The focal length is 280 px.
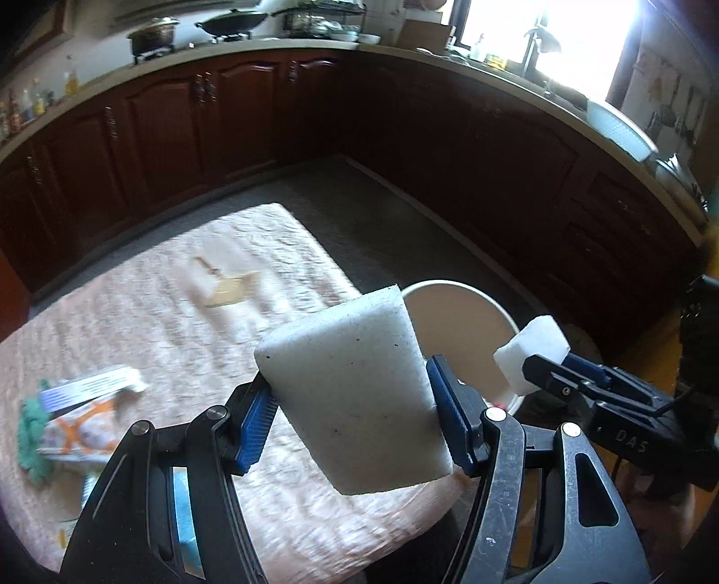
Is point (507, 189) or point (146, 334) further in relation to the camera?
point (507, 189)

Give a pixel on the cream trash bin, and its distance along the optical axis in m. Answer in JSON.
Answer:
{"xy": [476, 314], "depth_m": 0.493}

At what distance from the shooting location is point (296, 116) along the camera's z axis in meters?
1.216

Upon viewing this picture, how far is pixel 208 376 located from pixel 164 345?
6.9cm

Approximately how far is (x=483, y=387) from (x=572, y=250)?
2.508 feet

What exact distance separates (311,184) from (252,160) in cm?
36.5

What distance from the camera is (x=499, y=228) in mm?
1066

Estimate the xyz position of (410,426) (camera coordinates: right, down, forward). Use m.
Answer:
(0.020, 0.049, 0.091)

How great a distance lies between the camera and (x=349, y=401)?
0.300 feet

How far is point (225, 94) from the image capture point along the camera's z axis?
0.882m

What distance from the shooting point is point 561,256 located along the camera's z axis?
34.56 inches

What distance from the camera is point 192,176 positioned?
1.065 meters

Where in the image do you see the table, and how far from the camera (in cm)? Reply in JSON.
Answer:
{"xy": [148, 314], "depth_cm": 26.7}

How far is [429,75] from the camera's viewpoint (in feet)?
2.973

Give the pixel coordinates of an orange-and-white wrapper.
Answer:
(81, 435)

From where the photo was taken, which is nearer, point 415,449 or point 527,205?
point 415,449

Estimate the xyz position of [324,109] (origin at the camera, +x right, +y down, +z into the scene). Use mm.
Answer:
(-165, -1015, 1290)

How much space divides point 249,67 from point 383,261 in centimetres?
108.5

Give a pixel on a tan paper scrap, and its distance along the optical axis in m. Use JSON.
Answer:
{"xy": [226, 289], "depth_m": 0.304}

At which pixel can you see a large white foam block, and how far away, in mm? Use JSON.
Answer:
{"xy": [354, 395], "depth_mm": 91}

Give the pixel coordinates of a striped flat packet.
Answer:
(91, 386)

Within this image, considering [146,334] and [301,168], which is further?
[301,168]

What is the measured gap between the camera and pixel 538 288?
1.026m
